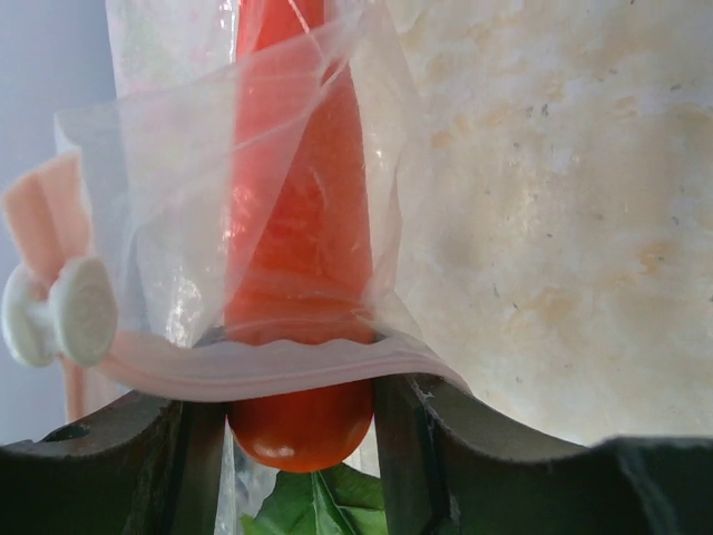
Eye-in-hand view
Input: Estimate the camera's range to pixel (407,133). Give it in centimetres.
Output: 26.4 centimetres
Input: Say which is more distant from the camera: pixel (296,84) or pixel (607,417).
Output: Pixel (607,417)
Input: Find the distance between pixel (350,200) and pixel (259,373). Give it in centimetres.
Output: 5.0 centimetres
